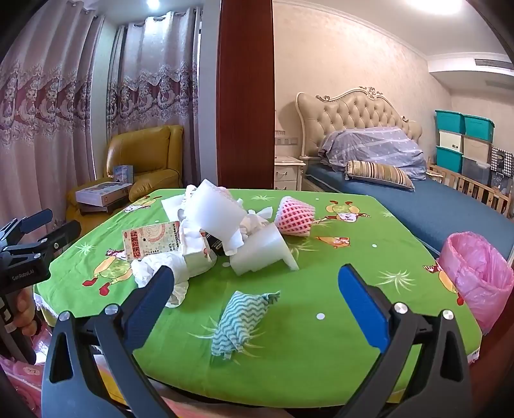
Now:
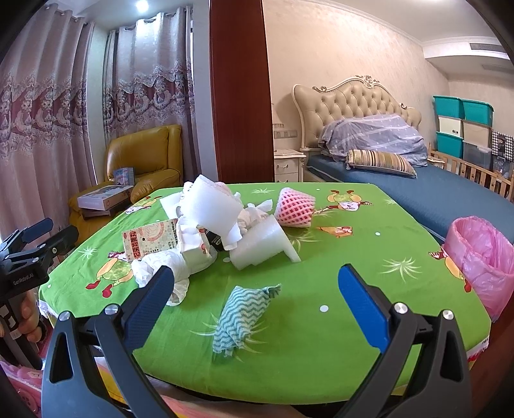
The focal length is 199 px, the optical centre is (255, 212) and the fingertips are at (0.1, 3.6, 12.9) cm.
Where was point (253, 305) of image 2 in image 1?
[253, 310]
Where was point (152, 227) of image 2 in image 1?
[153, 228]
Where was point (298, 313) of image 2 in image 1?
[295, 320]
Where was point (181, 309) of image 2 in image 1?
[179, 311]
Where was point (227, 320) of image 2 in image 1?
[227, 324]
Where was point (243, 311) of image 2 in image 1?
[243, 316]
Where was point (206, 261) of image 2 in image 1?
[206, 265]
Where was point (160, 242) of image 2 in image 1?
[160, 243]
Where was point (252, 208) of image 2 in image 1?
[253, 215]
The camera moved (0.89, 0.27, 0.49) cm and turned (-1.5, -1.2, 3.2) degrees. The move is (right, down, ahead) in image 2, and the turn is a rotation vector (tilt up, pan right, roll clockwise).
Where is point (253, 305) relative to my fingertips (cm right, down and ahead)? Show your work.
In image 1: (253, 310)
Lens distortion: small
Corrected for the turn = (253, 310) rotated by (1.5, 1.2, -3.2) degrees = (262, 303)
Shift in x = 262 - 253 = 9 px, too small to triangulate
Depth: about 18.5 cm
Right of the camera: about -0.2 cm
Down from the camera: about 9.4 cm
Offset = (right, down, depth) - fingertips = (-0.2, 9.4, 18.5) - (0.1, 3.6, 12.9) = (-0.3, 5.8, 5.6) cm
Would the fingertips close on that exact spot? no
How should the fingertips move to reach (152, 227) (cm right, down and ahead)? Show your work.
In image 1: (153, 228)
Lens distortion: too large to triangulate
Depth: about 27.8 cm
Right of the camera: about -16.0 cm
Down from the camera: about 2.4 cm
Offset = (right, down, depth) - fingertips = (-16.0, 2.4, 27.8) - (0.1, 3.6, 12.9) = (-16.1, -1.2, 14.9) cm
Would the fingertips close on that exact spot? no
